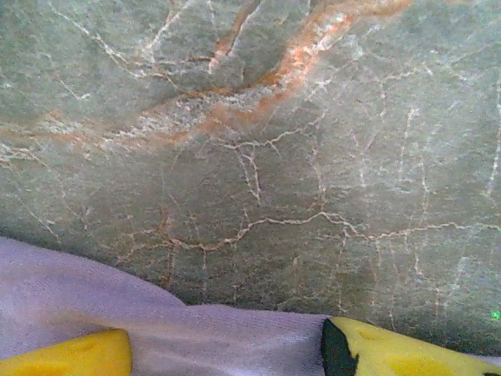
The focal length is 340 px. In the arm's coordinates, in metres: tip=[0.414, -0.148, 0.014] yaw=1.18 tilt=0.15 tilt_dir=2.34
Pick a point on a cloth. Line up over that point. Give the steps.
Cloth: at (220, 360)
Going straight down, the gripper lands at: (223, 335)
Gap right in the picture: about -0.001 m
Gap up in the picture: about -0.005 m
Picture right, in the arm's axes = (cos(yaw), sin(yaw)) = (cos(1.18), sin(1.18)) = (0.381, 0.925)
Picture up, in the arm's axes = (-sin(yaw), cos(yaw)) = (-0.925, 0.381)
Move = gap right * picture right + gap up * picture up = -0.001 * (0.381, 0.925) + (-0.005) * (-0.925, 0.381) = (0.004, -0.003) m
New position = tip + move = (0.414, -0.148) + (0.004, -0.003) = (0.418, -0.151) m
Distance to move = sqrt(0.004^2 + (-0.003)^2) = 0.005 m
Lined up to begin with (within 0.02 m)? 0.005 < 0.02, so yes
